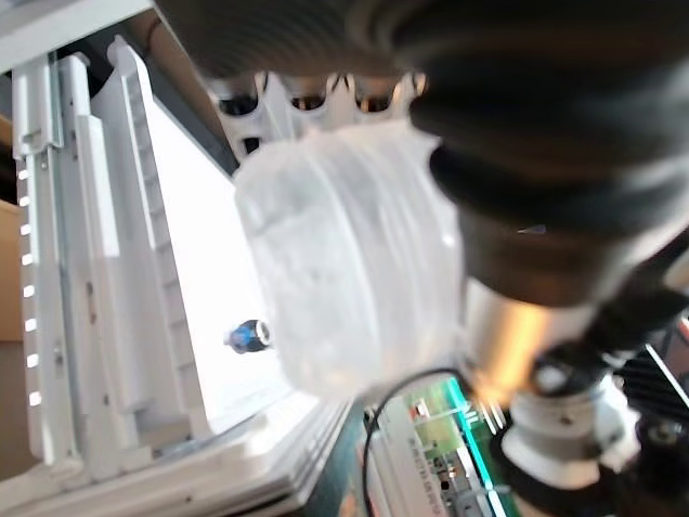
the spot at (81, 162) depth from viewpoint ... 29.7 centimeters
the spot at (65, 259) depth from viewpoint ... 27.1 centimeters
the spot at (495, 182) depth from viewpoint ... 6.3 centimeters
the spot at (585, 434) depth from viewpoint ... 16.0 centimeters
